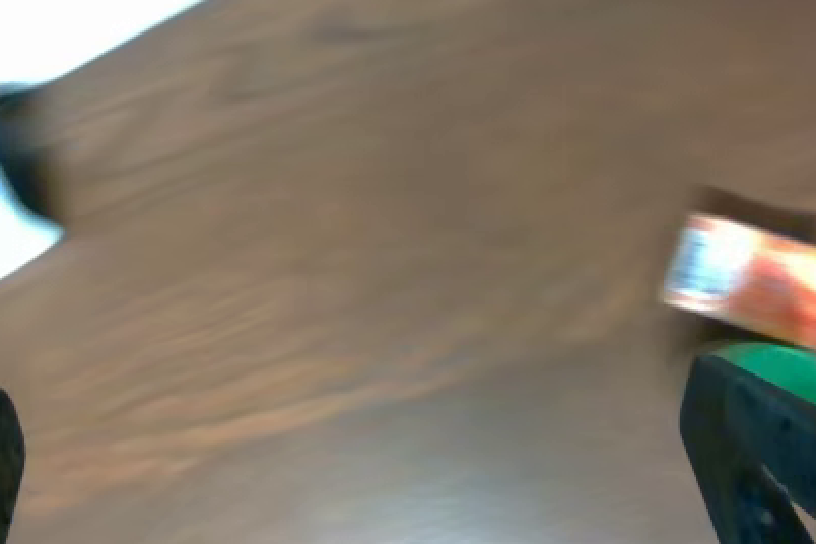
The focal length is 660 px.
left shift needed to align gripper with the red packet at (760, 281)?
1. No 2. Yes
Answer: 1
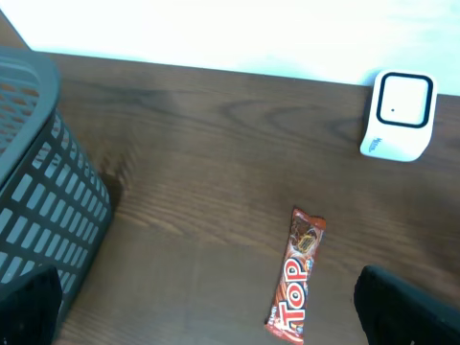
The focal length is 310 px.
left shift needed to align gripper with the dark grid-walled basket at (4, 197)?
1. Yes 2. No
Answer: 1
